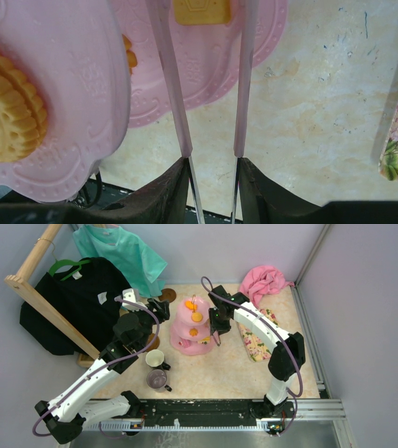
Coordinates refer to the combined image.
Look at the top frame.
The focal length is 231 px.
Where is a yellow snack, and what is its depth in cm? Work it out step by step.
Location: (202, 10)
Edge pixels: (174, 12), (231, 12)
Span in pixels = 231 − 174 = 57 px
Physical span ≈ 3.5 cm
Distance = focal length × physical span / span in pixels = 231 × 3.5 / 57 = 14.2 cm
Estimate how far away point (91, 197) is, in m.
0.45
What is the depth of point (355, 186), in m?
0.32
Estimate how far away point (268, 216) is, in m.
0.06
